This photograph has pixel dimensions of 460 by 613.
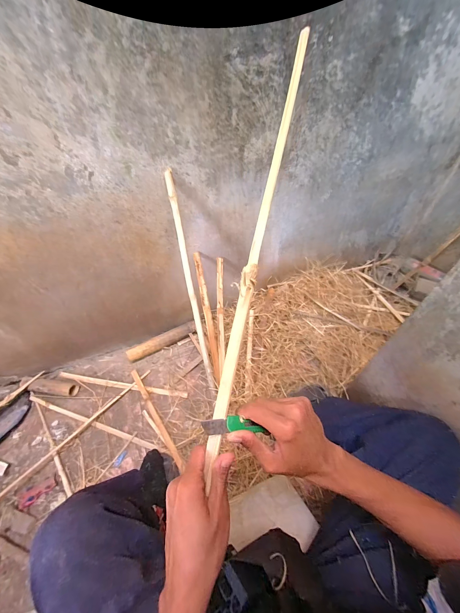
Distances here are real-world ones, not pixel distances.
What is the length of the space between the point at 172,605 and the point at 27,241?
824 millimetres

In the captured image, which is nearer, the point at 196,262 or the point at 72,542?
the point at 72,542

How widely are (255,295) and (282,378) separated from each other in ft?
1.399

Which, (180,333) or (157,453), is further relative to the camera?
(180,333)

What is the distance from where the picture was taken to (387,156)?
2.989 feet

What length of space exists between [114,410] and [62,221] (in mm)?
739

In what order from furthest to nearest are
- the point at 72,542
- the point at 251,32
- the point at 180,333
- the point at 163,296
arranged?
the point at 180,333
the point at 163,296
the point at 251,32
the point at 72,542

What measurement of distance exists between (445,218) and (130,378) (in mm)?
1613

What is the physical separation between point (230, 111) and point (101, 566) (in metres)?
0.955

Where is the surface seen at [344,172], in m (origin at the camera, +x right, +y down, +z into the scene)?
(0.417, -0.488, 0.883)

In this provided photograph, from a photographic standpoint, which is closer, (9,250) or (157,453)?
(9,250)

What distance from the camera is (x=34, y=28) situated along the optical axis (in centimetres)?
44.0

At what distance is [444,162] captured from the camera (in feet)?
3.376

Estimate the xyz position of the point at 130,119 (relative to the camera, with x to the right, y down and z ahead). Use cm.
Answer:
(-23.8, -44.6, 58.0)

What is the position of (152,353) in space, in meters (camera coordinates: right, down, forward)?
(-0.355, 0.218, 1.120)

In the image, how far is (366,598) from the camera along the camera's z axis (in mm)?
398

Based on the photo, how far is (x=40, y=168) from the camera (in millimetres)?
586

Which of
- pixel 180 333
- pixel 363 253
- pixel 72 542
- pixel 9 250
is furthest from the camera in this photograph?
pixel 363 253

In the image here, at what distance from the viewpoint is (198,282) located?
0.918m

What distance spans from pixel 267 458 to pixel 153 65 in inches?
30.78

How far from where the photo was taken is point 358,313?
1090 millimetres

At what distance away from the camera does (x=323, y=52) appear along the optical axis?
60.2cm

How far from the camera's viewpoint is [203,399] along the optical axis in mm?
1006
